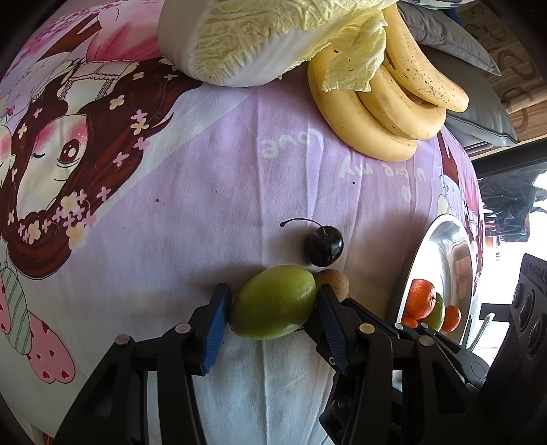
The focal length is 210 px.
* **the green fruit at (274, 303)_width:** 4 centimeters
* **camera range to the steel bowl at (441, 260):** 18 centimeters
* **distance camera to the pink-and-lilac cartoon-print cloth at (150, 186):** 11 centimeters
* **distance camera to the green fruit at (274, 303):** 10 centimeters
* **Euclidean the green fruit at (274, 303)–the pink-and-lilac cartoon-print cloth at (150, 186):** 10 centimeters
